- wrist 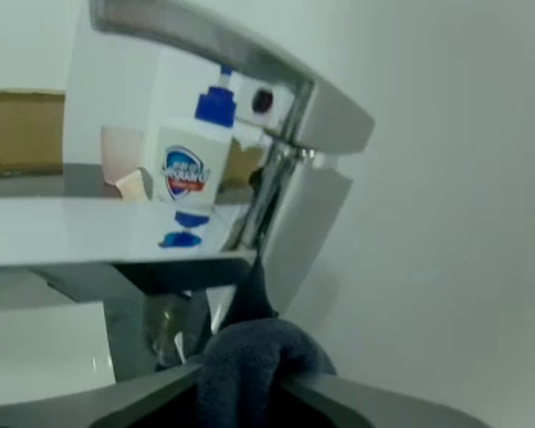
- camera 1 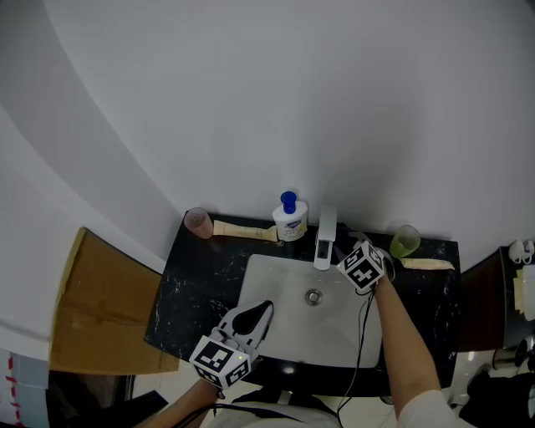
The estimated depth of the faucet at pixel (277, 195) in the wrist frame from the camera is 80 millimeters.
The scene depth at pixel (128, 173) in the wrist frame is 370 millimeters.
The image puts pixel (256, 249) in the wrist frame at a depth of 86 millimeters.
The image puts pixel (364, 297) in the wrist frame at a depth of 142 millimeters.
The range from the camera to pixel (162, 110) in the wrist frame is 434 millimeters.
